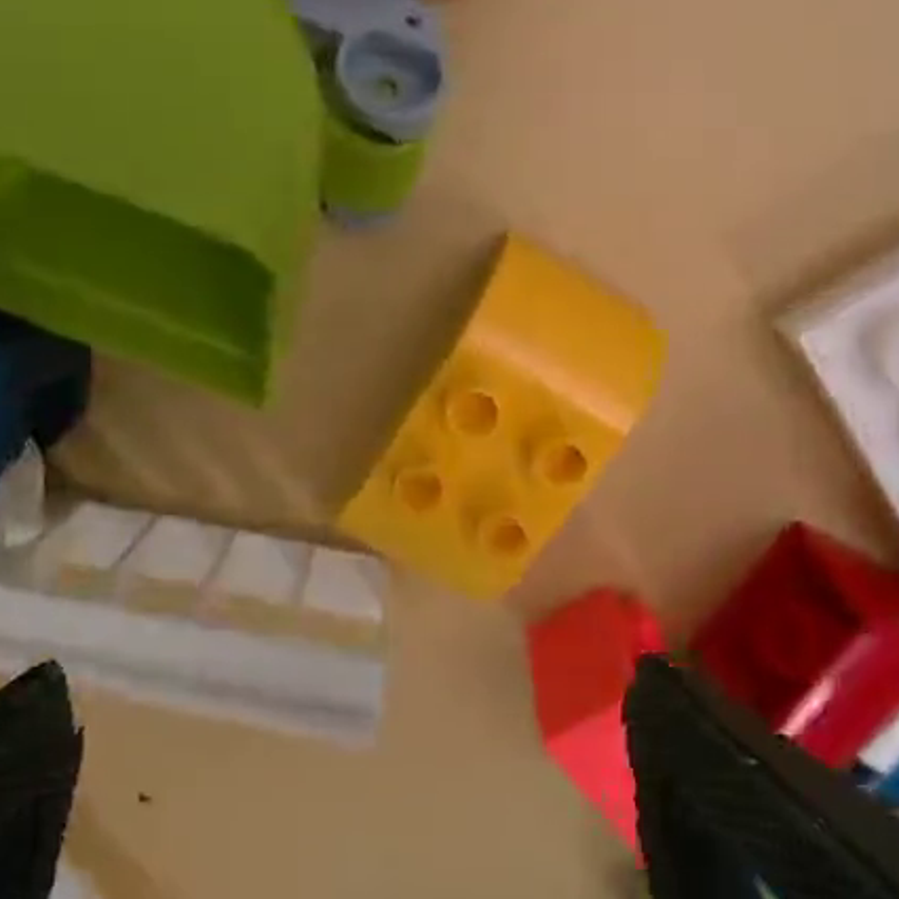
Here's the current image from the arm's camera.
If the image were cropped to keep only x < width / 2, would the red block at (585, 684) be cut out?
yes

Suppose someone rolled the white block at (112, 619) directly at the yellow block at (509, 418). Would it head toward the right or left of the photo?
right

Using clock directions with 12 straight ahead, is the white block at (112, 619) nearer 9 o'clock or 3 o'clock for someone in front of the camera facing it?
3 o'clock

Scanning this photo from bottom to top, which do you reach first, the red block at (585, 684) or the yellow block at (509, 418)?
the red block

